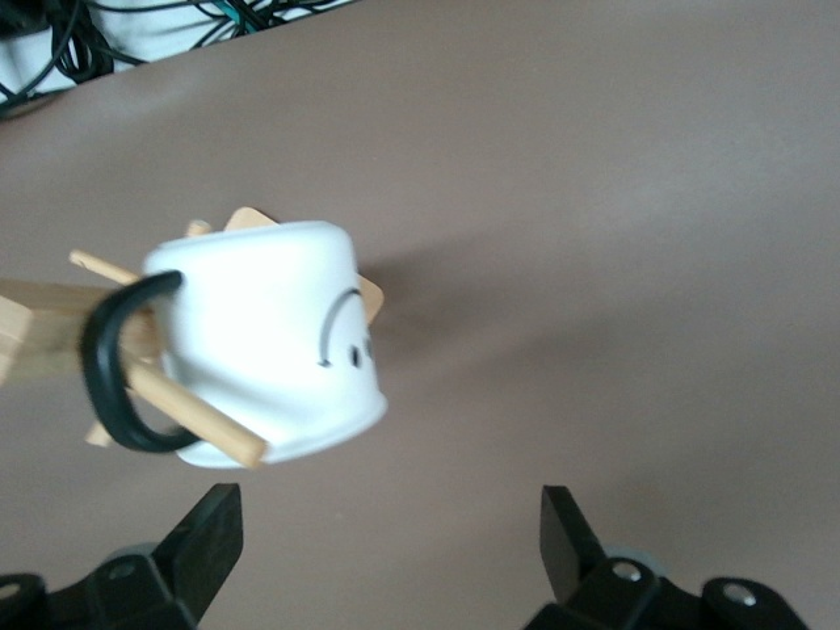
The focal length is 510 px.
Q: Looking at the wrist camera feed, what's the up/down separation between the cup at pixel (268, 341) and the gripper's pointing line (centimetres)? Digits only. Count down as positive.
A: -5.1
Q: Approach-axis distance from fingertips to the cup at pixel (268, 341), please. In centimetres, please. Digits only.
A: 4.0
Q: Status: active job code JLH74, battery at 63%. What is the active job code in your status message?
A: The active job code is JLH74.
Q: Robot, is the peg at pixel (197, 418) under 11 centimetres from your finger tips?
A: yes
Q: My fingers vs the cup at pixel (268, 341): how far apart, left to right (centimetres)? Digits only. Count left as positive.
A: 5.1
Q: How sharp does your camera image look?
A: Somewhat soft and blurry
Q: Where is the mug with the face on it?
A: The mug is hanging on a wooden rack with pegs.
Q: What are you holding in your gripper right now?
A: Nothing, the gripper is open and empty
